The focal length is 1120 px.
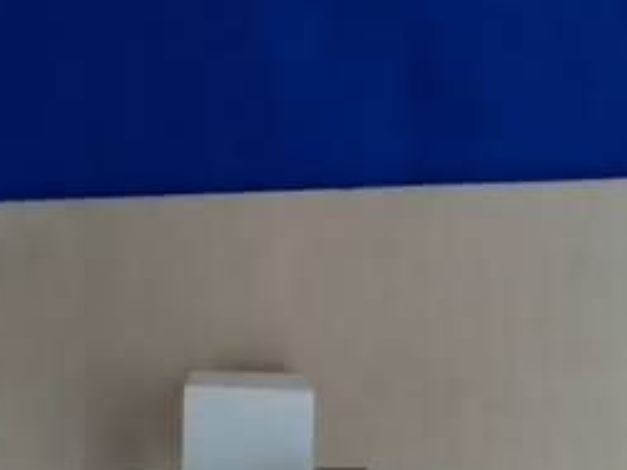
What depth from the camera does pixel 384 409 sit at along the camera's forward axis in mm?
295

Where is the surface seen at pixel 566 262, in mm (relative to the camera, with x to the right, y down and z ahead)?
(65, 7, 296)

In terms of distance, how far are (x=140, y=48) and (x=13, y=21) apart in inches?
1.33

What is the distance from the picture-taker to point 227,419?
0.601 feet

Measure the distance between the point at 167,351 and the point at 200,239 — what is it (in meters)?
0.03

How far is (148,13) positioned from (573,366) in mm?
144

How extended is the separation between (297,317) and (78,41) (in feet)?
0.30

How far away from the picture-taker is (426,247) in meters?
0.29

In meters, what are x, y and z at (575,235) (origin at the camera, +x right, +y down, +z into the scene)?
(0.068, 0.000, 0.296)

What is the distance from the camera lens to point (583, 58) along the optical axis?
0.974 feet

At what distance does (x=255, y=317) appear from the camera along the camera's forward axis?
0.958ft

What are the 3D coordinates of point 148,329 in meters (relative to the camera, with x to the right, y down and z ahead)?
(-0.043, 0.025, 0.291)

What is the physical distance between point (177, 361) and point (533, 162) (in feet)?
0.35

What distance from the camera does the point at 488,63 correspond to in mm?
295

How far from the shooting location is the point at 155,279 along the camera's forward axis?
0.29m

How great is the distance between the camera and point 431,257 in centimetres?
29.4

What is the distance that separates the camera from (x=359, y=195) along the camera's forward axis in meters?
0.29

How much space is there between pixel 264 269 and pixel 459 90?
0.227 feet
